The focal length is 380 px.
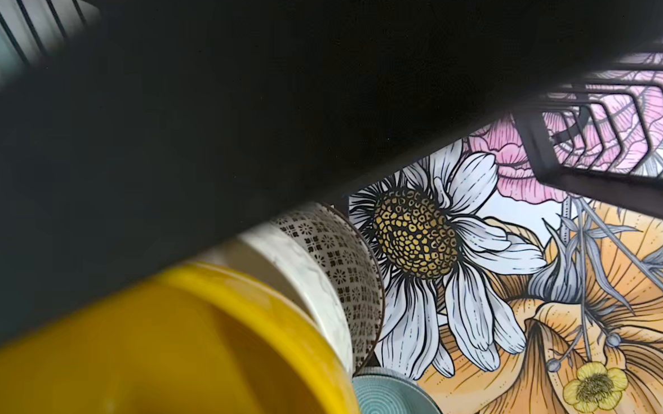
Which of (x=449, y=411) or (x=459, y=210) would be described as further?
(x=449, y=411)

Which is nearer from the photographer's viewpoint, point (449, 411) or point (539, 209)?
point (539, 209)

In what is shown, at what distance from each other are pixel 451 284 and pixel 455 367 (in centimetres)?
9.4

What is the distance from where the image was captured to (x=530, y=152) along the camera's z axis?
0.253m

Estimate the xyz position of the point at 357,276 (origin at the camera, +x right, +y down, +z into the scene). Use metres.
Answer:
(0.015, 0.037, 0.203)

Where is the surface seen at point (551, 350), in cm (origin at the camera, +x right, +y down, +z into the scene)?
(24.1, 14.6, 37.8)

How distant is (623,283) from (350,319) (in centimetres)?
32.7

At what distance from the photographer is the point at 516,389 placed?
1.287ft

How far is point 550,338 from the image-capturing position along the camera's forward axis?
377 millimetres

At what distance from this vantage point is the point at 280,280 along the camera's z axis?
0.408ft

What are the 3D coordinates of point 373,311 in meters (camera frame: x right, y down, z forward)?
(0.024, 0.055, 0.202)

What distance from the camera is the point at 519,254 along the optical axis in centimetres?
37.6

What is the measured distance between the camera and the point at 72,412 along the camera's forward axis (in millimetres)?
117

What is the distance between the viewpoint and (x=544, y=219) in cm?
36.6

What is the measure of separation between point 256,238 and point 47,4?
0.617 ft

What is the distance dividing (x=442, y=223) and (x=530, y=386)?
7.91 inches

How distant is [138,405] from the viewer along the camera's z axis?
125 millimetres

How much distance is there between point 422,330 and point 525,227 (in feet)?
0.504

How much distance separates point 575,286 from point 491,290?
8.5cm

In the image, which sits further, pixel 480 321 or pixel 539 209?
pixel 480 321

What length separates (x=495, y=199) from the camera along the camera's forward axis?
37.6cm
